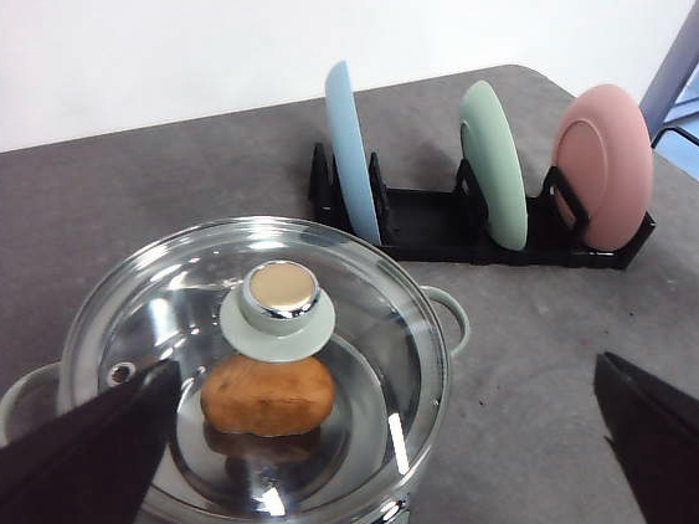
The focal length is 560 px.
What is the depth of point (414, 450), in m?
0.345
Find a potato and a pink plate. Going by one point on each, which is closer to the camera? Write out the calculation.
Potato: pixel (248, 396), depth: about 38.9 cm
Pink plate: pixel (601, 149), depth: about 62.8 cm
Depths: 38.9 < 62.8
Answer: potato
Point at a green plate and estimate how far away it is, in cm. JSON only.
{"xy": [486, 135], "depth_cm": 56.8}
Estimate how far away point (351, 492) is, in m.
0.326
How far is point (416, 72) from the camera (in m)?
1.002
